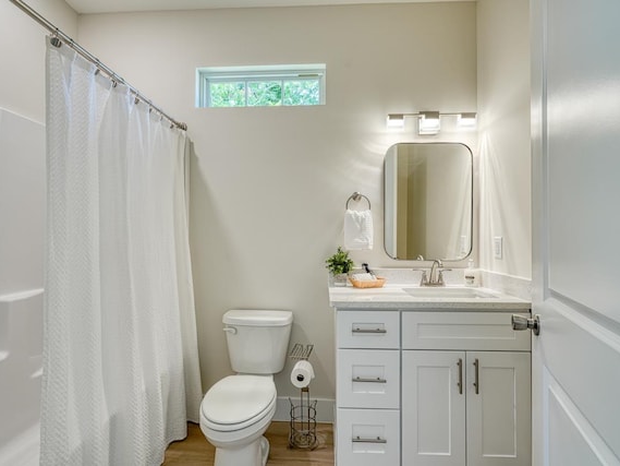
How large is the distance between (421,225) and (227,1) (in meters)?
1.91

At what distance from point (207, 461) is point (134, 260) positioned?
1149 millimetres

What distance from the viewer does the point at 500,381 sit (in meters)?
1.50

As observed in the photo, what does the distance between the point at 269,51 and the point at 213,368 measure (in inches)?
84.7

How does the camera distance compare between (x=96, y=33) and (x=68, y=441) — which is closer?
(x=68, y=441)

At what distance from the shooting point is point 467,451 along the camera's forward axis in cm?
149

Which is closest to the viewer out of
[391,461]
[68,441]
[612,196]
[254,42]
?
[612,196]

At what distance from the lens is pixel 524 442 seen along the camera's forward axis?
1.48 metres

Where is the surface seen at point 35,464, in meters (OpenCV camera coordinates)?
(-1.30, 1.09, 1.55)

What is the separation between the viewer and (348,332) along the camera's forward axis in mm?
1543

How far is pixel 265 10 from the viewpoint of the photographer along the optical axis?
218 centimetres

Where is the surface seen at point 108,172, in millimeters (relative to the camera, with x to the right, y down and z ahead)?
(-870, -259, 1415)

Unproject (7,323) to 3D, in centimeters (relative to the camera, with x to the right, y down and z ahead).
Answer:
(-156, 47, 169)

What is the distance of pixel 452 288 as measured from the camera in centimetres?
199

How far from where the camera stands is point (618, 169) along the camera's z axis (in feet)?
1.60

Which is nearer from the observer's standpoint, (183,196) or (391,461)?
(391,461)

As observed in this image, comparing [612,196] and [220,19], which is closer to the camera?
[612,196]

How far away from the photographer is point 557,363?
728mm

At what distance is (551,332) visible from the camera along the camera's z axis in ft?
2.49

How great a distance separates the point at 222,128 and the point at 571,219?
202 centimetres

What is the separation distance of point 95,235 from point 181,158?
0.89 meters

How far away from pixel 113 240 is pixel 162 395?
90 centimetres

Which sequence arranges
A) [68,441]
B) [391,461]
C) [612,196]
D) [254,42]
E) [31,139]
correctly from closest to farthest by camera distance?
[612,196], [68,441], [391,461], [31,139], [254,42]
